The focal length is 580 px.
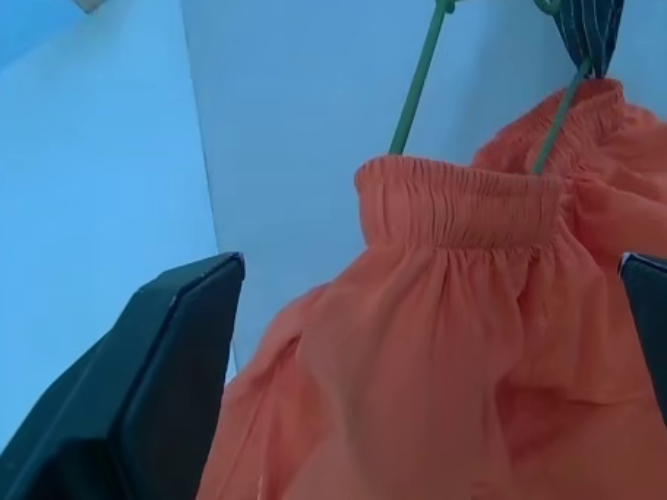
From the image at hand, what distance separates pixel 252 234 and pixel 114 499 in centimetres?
39.1

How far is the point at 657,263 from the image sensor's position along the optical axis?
9.2 cm

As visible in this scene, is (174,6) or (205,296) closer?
(205,296)

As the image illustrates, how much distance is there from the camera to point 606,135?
310 mm

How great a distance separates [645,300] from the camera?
0.10 meters

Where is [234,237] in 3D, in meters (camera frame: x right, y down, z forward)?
(-0.076, -0.010, 0.461)

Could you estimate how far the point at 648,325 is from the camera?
94mm

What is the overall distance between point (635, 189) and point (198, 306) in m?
0.27

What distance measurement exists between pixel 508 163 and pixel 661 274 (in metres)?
0.24

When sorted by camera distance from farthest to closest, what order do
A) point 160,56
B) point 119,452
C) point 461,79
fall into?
1. point 160,56
2. point 461,79
3. point 119,452

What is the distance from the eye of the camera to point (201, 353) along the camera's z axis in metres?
0.08

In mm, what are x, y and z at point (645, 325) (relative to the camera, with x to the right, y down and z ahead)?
(54, 13, 95)

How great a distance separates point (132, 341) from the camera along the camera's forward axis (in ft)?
0.23

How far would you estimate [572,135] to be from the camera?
0.31 meters

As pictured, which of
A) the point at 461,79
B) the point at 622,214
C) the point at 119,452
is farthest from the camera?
the point at 461,79

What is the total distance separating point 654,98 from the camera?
33.2 centimetres

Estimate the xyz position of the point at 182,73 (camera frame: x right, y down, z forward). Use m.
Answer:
(-0.149, -0.175, 0.584)

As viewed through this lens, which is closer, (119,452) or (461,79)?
(119,452)

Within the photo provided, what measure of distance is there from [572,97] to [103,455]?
1.029 feet

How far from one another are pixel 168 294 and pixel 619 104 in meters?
0.31

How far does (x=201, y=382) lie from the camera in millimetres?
83
